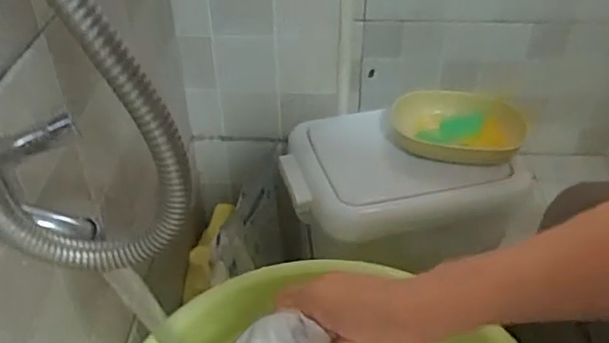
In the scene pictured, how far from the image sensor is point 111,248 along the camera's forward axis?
26.9 cm

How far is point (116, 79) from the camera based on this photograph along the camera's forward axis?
0.216 meters

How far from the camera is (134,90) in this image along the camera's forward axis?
0.220 metres

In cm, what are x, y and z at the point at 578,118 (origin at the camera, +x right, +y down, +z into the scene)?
(54.4, -10.6, 117.1)

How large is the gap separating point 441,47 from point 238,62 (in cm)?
51.9

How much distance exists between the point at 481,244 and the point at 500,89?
0.600 m

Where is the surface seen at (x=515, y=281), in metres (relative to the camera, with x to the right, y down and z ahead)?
(0.132, 0.069, 0.369)

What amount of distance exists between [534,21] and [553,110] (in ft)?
0.651

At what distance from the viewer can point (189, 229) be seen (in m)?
0.823

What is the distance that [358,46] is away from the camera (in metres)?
1.098

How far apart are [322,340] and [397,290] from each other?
0.196 feet

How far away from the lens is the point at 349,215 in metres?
0.606

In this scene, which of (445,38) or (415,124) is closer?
(415,124)

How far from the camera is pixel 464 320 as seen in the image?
0.374 metres

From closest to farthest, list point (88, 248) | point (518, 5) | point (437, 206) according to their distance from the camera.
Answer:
point (88, 248) → point (437, 206) → point (518, 5)

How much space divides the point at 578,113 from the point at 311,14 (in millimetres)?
754

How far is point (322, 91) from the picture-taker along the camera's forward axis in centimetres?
72.8

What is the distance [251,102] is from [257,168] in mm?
102

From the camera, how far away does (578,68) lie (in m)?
1.120

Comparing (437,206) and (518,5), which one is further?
(518,5)

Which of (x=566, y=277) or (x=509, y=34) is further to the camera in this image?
(x=509, y=34)

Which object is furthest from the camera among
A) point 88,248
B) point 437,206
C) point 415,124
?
point 415,124

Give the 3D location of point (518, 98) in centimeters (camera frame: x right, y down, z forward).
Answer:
(42.3, -14.3, 116.6)
